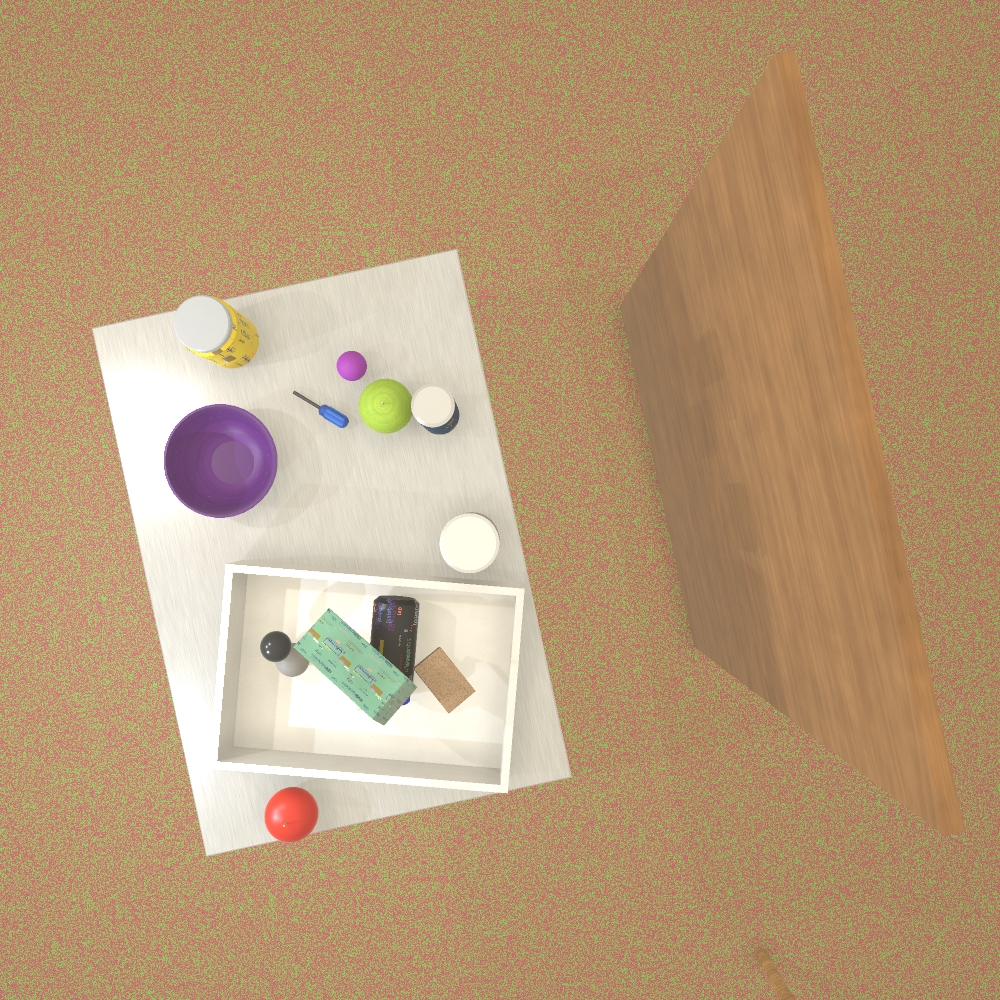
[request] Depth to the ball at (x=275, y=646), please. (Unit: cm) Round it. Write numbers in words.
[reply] one hundred seventeen centimetres
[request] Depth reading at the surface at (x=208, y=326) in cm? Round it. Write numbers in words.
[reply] one hundred twelve centimetres
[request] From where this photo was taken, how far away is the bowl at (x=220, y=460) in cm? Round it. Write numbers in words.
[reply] one hundred twenty-four centimetres
